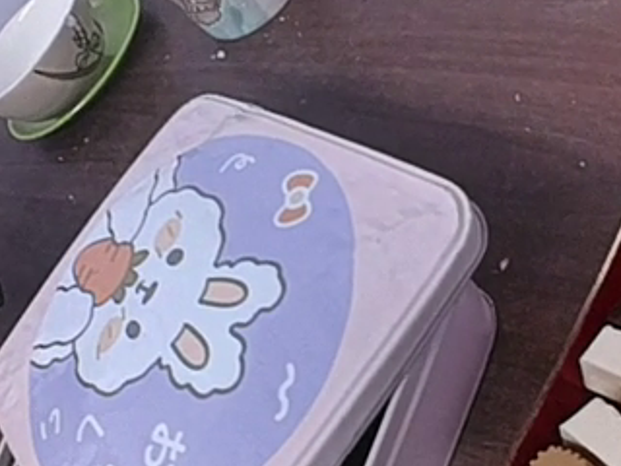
Q: Which of these two is further from the camera: point (408, 226), point (32, 461)? Answer in a sentence.
A: I'd go with point (32, 461).
Q: What distance separates point (32, 461) from point (608, 428)? [centimetres] Round it. Tell me briefly.
A: roughly 22 cm
Q: What's the camera depth reading for point (608, 428)? [centimetres] Round it. Tell me briefly.
A: Somewhere near 18 cm.
Q: Is point (43, 449) less than 53 cm out from the lens? (yes/no)
A: yes
Q: Work out how far point (536, 447) is from the camera's viewpoint. [centimetres] Round it. Tell me briefly.
A: Roughly 20 cm from the viewpoint.
